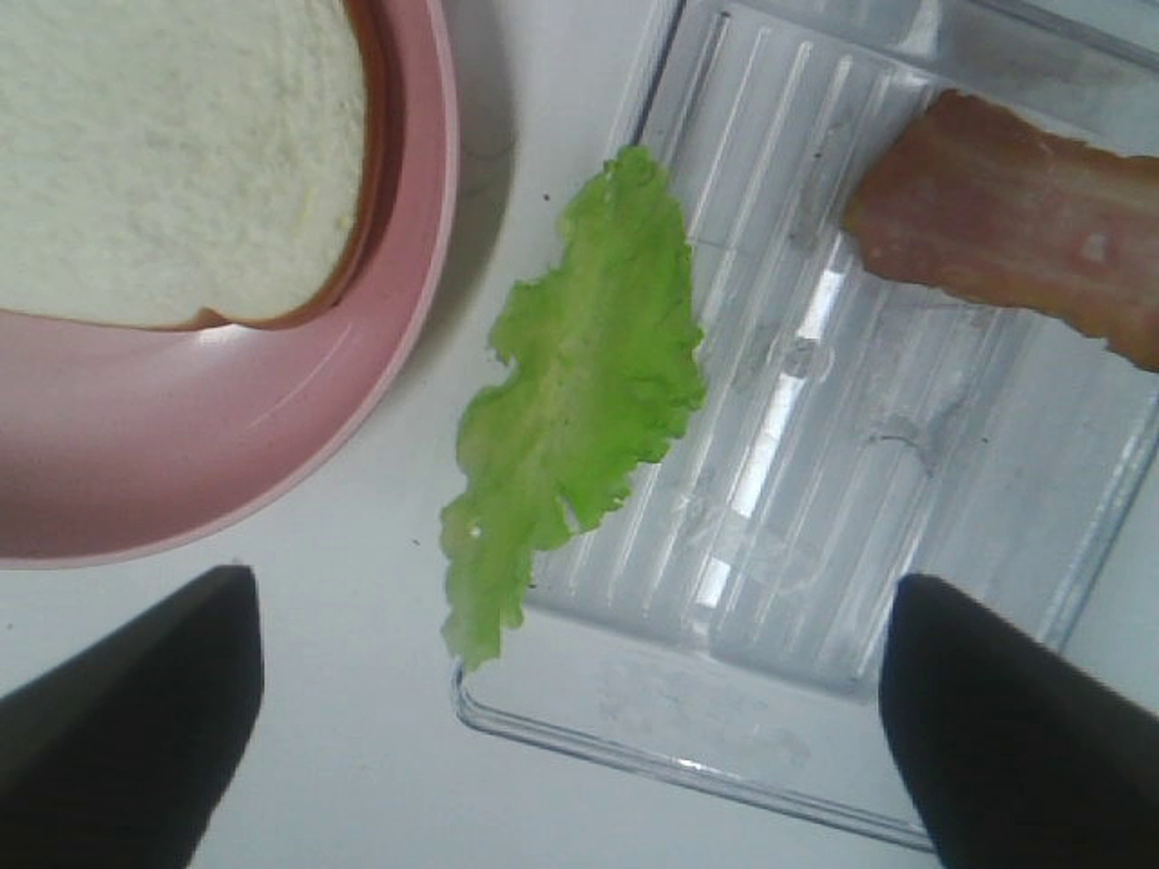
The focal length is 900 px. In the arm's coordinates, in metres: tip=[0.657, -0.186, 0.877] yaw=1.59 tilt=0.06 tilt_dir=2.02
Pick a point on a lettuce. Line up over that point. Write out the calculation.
Lettuce: pixel (598, 339)
Where the gripper would land: (558, 461)
Error right in the image ~ 0.010 m
Error up in the image ~ 0.017 m
Image right, in the arm's axes = (cos(yaw), sin(yaw)) = (cos(1.59), sin(1.59)) = (-0.019, 1.000)
Image up, in the arm's axes = (-sin(yaw), cos(yaw)) = (-1.000, -0.019)
Move = error right * image right + error up * image up = 0.010 * (-0.019, 1.000) + 0.017 * (-1.000, -0.019) = (-0.017, 0.010) m
New position = tip + move = (0.657, -0.186) + (-0.017, 0.010) = (0.640, -0.176) m
Distance to move = sqrt((-0.017)**2 + 0.010**2) = 0.01972 m
Lined up already (within 0.02 m)? 0.01972 < 0.02, so yes
